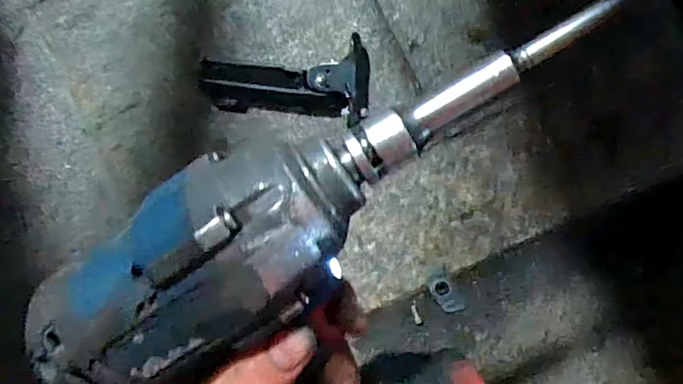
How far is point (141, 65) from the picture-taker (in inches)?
20.23

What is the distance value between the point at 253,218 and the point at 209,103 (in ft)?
1.117

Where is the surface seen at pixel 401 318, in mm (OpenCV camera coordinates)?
(55, 116, 485)

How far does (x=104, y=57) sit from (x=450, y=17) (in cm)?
33.3

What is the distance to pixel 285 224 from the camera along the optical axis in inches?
7.27

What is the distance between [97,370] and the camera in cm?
18.9

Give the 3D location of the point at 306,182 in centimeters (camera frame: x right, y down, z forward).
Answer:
(-1.3, -0.4, 19.0)

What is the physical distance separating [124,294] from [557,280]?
1.275 feet

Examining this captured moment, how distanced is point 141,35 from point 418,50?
0.875 feet

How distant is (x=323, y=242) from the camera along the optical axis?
0.194 m

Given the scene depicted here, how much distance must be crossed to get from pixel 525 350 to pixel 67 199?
450mm

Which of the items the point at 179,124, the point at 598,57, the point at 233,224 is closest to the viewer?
the point at 233,224

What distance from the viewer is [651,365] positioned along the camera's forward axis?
1.457ft

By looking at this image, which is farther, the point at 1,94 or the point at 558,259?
the point at 1,94

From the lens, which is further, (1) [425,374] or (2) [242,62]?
(2) [242,62]

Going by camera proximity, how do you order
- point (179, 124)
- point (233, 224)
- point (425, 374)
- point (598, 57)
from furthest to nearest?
point (179, 124) > point (598, 57) > point (425, 374) > point (233, 224)

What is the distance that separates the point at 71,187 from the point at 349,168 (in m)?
0.405

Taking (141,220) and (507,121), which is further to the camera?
(507,121)

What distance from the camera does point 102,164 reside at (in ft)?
1.682

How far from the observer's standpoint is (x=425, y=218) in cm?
48.2

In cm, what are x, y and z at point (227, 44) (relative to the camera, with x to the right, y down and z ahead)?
(-10.7, -13.8, 49.6)

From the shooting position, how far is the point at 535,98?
46.4 centimetres

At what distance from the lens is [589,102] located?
461mm
